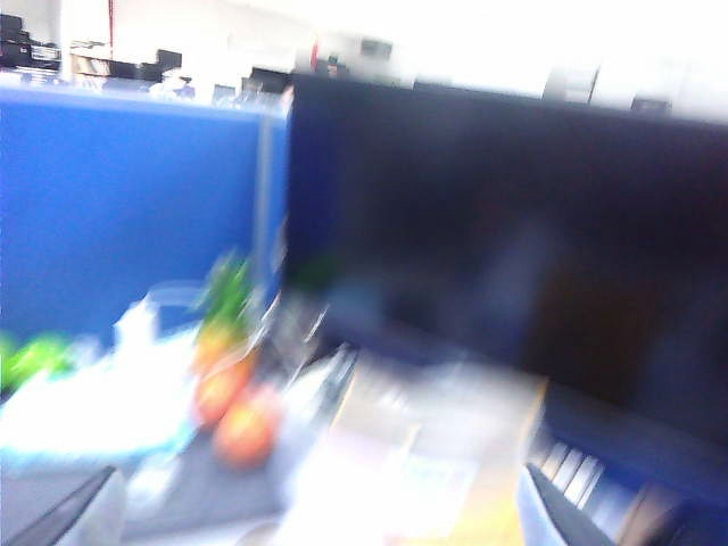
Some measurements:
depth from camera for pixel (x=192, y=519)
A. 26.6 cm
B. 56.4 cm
B. 56.4 cm
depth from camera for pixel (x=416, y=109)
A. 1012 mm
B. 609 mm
B. 609 mm
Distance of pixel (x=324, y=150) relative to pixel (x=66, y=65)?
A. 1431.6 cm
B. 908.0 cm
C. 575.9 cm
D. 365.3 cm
D. 365.3 cm
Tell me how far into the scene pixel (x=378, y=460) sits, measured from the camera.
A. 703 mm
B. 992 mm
A. 703 mm
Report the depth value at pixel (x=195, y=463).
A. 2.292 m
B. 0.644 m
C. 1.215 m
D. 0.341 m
B. 0.644 m
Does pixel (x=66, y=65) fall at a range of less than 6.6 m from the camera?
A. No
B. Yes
B. Yes
